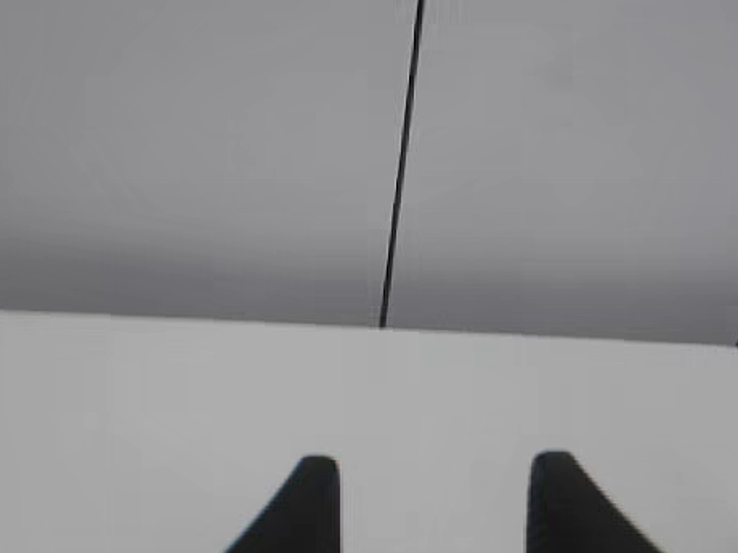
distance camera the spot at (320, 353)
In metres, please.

The depth is 0.489m.

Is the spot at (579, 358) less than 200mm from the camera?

no

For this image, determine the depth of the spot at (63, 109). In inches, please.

The spot at (63, 109) sits about 20.5in away.

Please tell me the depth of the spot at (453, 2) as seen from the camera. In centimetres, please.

It's 49.8cm away.

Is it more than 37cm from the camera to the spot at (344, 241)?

yes

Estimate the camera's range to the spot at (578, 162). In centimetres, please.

The depth is 55.9cm.

